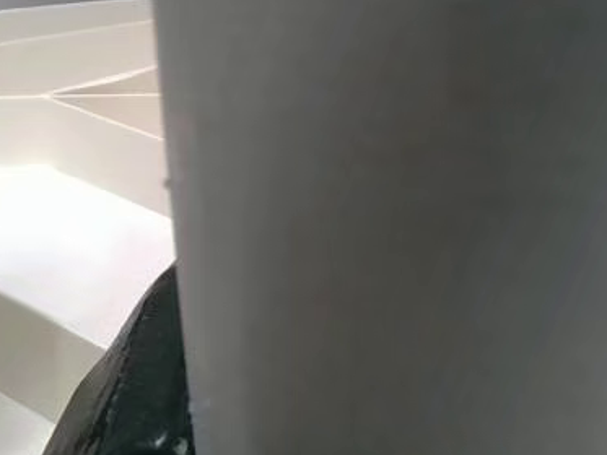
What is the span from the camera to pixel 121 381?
6.3 centimetres

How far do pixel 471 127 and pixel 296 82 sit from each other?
0.045 feet

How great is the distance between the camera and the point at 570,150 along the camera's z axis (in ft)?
0.158

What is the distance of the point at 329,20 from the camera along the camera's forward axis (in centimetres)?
4.8

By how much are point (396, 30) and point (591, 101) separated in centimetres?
1.5

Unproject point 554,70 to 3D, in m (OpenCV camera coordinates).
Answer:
(0.018, -0.011, 0.046)

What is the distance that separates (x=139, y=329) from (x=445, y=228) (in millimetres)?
35

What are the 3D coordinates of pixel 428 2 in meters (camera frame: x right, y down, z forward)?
(0.009, -0.016, 0.045)

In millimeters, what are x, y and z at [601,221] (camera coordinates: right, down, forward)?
(23, 0, 50)

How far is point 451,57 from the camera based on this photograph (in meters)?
0.046

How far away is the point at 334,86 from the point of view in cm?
4.9

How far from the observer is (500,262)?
5.2 centimetres

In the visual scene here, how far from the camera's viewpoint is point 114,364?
0.219ft

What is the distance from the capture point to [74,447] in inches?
2.45

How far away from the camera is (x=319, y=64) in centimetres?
4.9
